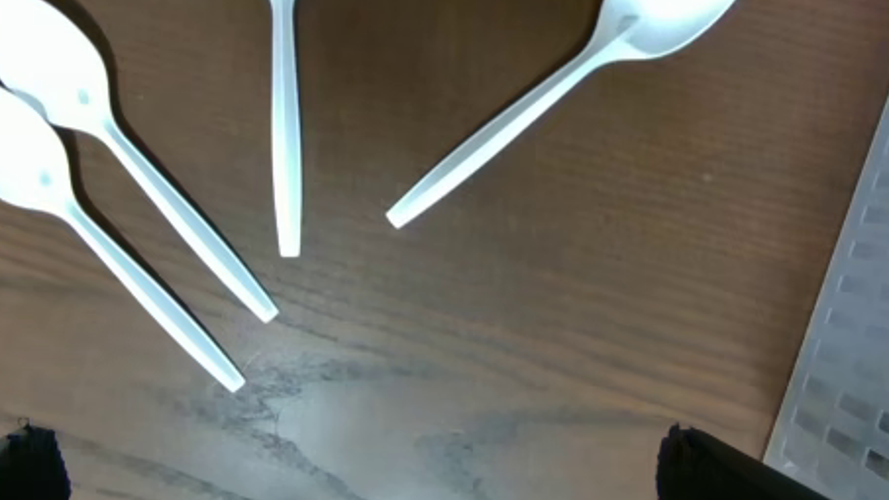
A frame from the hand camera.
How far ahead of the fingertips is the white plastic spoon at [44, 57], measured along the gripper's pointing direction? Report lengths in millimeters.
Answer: 184
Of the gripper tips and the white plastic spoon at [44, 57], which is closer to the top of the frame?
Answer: The white plastic spoon at [44, 57]
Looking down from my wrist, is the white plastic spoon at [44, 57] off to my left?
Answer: Yes
